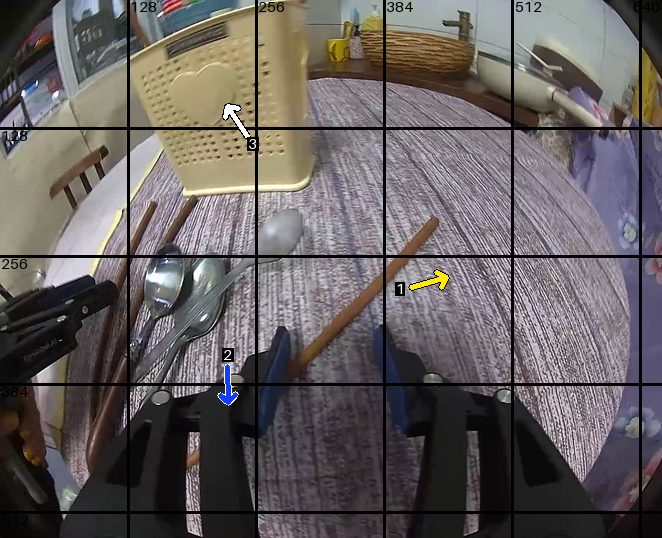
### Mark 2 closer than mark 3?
yes

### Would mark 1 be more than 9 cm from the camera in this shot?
yes

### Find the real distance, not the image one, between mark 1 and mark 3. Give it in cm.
roughly 19 cm

